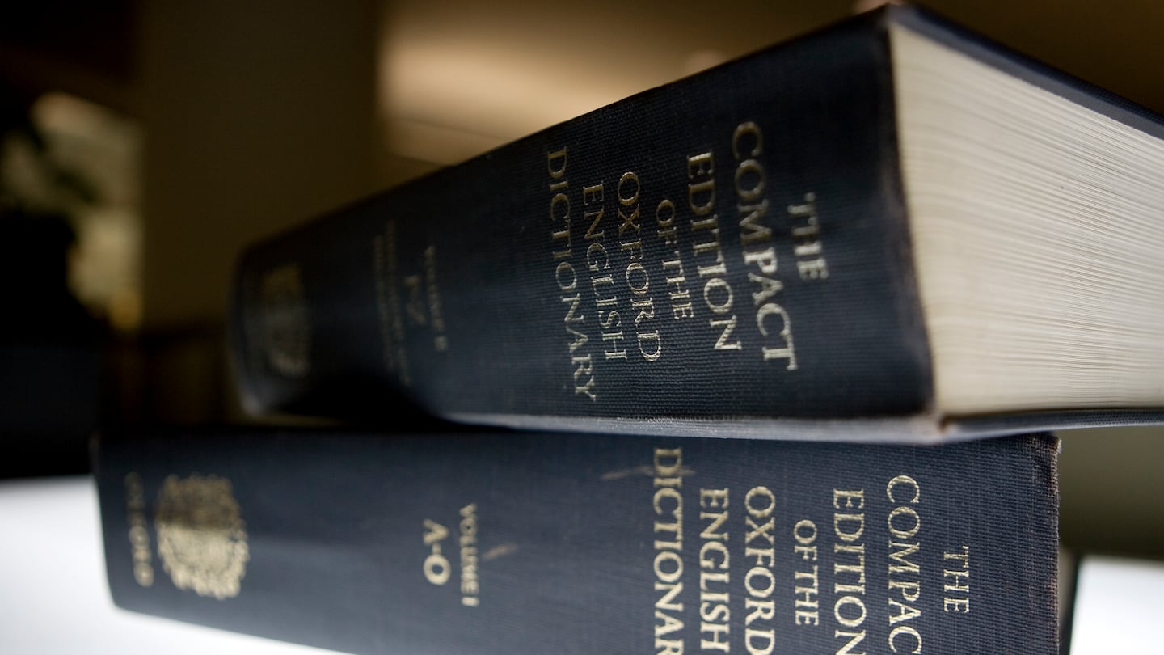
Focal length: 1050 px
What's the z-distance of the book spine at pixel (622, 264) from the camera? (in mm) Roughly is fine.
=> Looks like 318 mm.
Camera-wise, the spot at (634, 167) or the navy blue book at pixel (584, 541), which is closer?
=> The spot at (634, 167), it seems.
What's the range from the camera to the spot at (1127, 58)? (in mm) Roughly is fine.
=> It's 424 mm away.
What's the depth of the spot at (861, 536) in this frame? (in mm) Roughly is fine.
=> That's 332 mm.
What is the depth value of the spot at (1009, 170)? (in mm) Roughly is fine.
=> Around 290 mm.
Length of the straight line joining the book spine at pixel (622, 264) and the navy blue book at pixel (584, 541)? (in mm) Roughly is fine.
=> Straight line: 112 mm.
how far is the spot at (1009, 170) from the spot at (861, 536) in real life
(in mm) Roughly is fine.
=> Looks like 121 mm.
